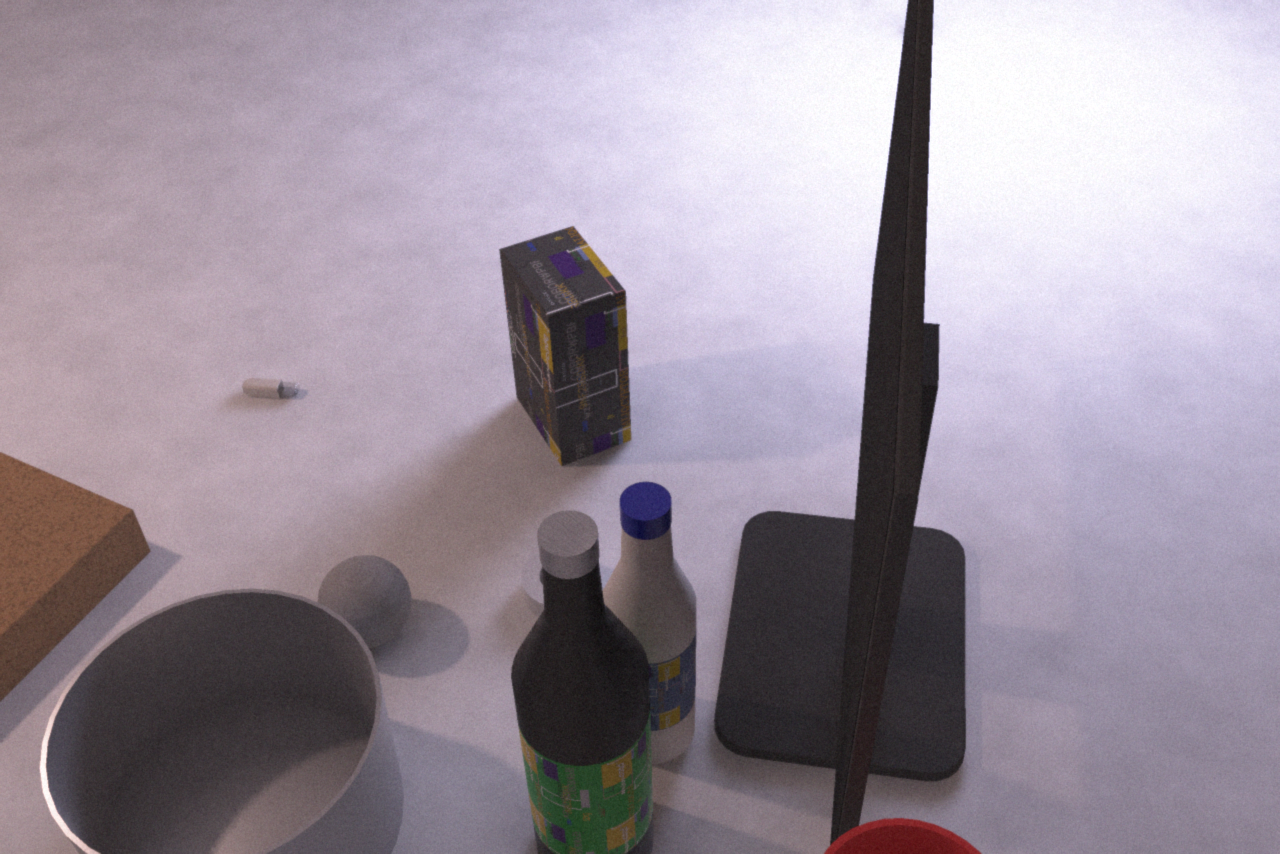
[request] Depth reading at the bottle at (583,706)? Use mm. Answer in a sentence.
[reply] The bottle at (583,706) sits 711 mm from the camera.
[request] Figure out whether pixel (826,8) or the box at (568,343) is nearer the camera. Answer in a sentence.
[reply] Measured from the camera, the closer of the box at (568,343) and pixel (826,8) is the box at (568,343).
[request] How distant is the bottle at (583,706) from the box at (568,343)? Use mm. Answer in a sentence.
[reply] Taking depth into account, the box at (568,343) and the bottle at (583,706) are 379 mm apart.
[request] Quick sanity check: the monitor at (813,552) more than 2000 mm out from the camera?
[reply] no
